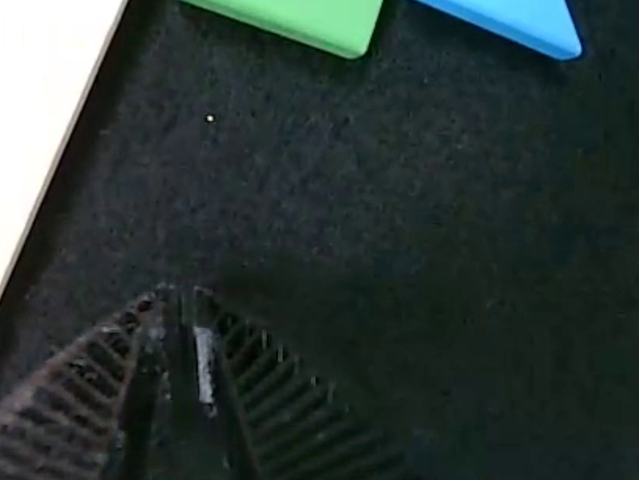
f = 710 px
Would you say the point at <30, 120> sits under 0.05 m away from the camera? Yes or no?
No
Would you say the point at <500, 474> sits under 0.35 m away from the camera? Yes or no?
Yes
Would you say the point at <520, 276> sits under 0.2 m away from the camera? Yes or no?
Yes
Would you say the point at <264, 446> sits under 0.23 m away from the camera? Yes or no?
Yes
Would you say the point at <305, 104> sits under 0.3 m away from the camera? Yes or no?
Yes
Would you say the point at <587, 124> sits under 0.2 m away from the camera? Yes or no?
Yes
